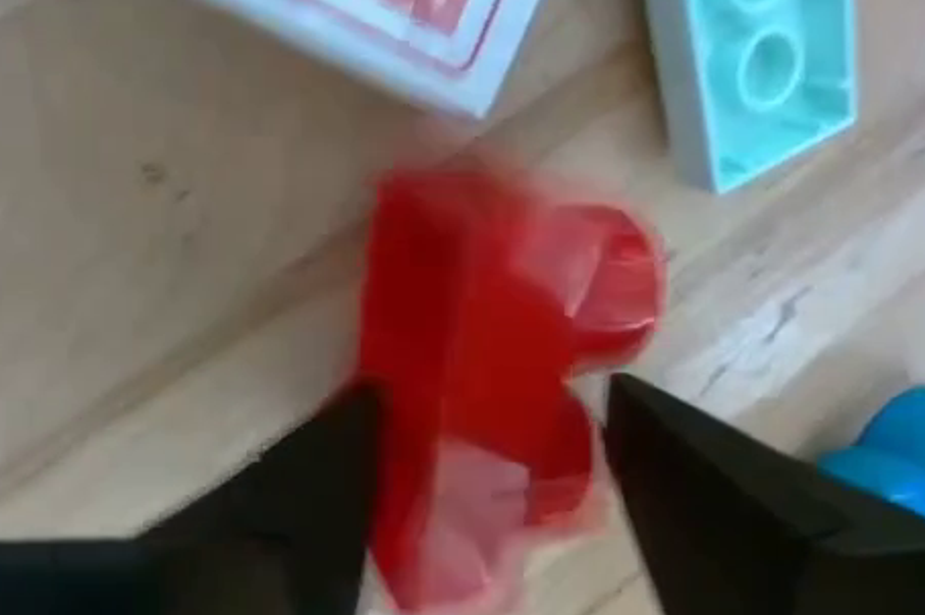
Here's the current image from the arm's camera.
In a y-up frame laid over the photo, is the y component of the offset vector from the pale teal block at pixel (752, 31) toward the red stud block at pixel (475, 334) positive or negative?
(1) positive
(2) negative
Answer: 2
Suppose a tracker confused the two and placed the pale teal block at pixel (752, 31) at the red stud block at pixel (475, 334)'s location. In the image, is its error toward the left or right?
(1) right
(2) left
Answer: 2
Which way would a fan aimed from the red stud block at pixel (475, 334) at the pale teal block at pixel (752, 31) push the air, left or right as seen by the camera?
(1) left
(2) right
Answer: 2
